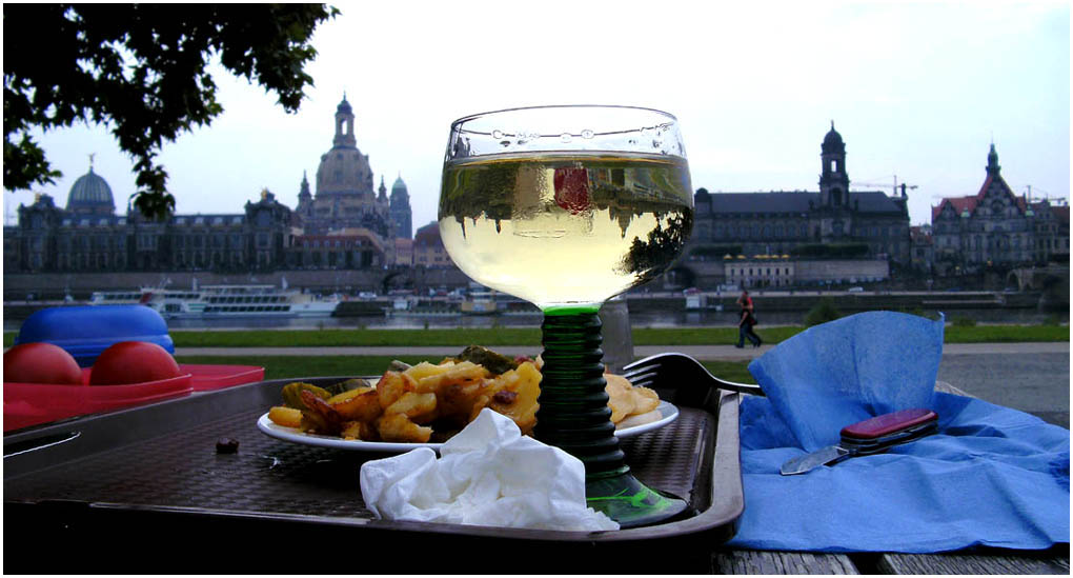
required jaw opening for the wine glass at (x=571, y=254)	3.9 inches
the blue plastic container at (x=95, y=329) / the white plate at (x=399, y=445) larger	the white plate
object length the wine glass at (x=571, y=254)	6.9 inches
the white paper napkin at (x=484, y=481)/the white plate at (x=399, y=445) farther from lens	the white plate
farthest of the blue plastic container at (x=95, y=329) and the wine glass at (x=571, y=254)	the blue plastic container
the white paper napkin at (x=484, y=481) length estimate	4.0 inches
